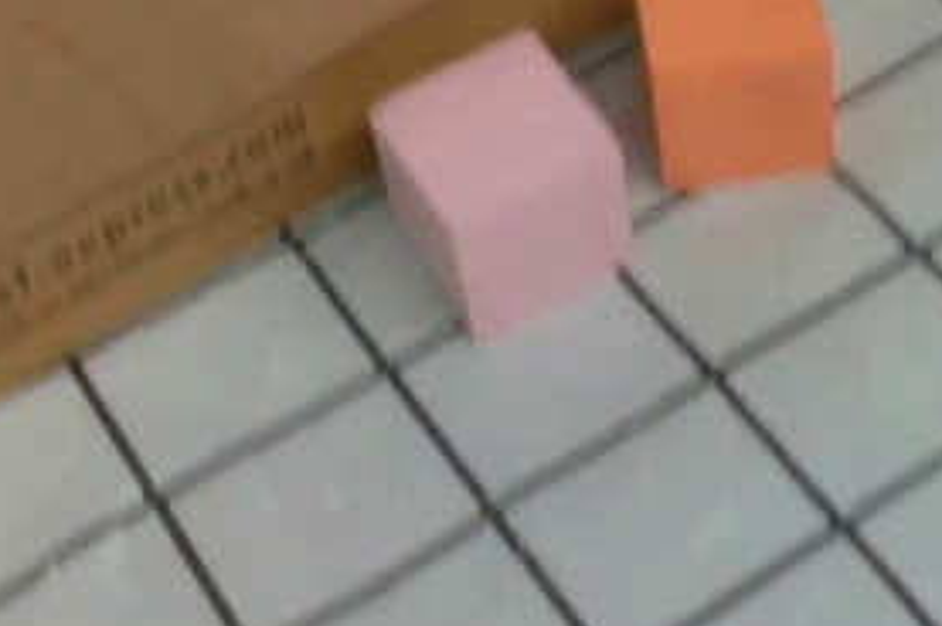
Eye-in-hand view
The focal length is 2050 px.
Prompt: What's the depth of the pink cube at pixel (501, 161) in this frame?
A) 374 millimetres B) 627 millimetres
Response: A)

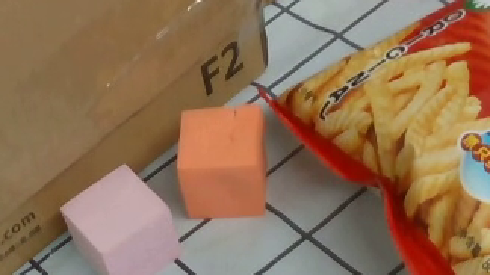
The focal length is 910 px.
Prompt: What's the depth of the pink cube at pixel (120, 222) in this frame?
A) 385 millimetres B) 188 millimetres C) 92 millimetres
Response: A)

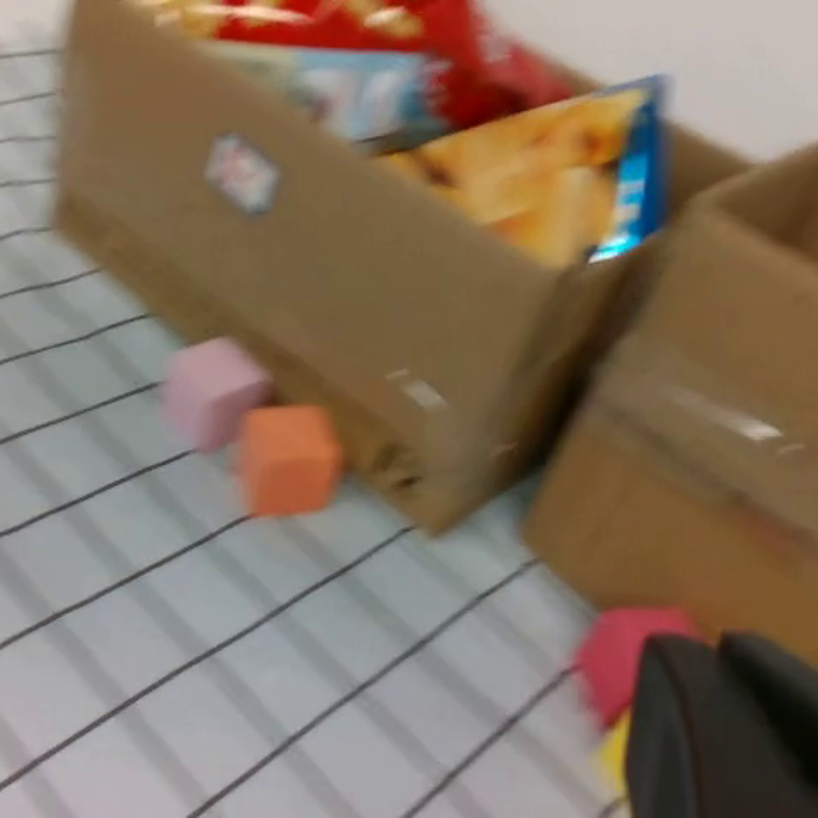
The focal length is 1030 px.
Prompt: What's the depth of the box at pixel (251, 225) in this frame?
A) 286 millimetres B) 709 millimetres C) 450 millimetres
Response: C)

